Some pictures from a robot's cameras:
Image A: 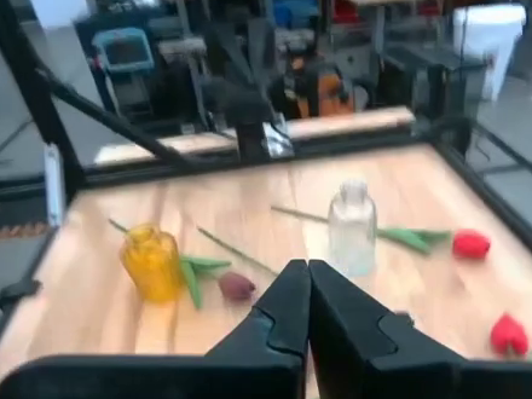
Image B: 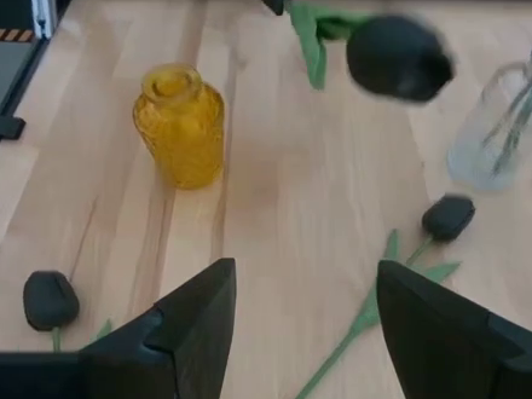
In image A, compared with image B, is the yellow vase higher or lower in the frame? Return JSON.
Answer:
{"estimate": "lower"}
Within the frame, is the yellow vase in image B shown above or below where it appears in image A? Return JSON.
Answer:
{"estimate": "above"}
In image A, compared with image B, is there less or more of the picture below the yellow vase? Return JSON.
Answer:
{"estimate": "less"}
